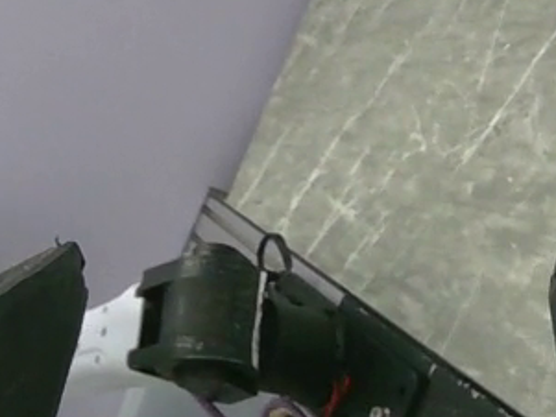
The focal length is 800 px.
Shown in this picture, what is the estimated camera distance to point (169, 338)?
1.598 feet

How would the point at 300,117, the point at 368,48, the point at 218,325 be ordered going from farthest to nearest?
1. the point at 300,117
2. the point at 368,48
3. the point at 218,325

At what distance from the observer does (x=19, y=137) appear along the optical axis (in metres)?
0.747

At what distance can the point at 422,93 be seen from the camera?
58.9 centimetres

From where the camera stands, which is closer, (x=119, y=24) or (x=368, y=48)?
(x=368, y=48)

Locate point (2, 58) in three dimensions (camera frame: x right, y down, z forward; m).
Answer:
(-0.241, -0.134, 0.720)

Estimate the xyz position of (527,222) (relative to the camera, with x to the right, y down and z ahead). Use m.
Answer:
(0.149, 0.008, 0.468)

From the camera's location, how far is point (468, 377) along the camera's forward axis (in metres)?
0.473

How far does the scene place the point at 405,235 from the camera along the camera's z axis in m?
0.559

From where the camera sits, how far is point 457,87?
0.558 m

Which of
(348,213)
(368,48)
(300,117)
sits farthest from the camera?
(300,117)

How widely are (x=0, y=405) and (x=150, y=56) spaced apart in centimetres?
67.5

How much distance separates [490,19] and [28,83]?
16.42 inches

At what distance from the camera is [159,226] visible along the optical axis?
0.823 metres

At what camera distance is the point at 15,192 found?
0.759 m

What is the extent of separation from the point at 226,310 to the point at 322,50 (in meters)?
0.332

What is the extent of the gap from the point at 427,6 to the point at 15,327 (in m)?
0.547

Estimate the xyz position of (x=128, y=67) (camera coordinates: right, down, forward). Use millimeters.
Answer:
(-139, -134, 763)

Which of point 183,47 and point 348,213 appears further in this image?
point 183,47

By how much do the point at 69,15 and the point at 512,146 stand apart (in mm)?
430

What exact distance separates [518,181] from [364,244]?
14.5 cm

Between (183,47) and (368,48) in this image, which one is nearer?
(368,48)

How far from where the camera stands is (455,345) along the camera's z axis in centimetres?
48.9
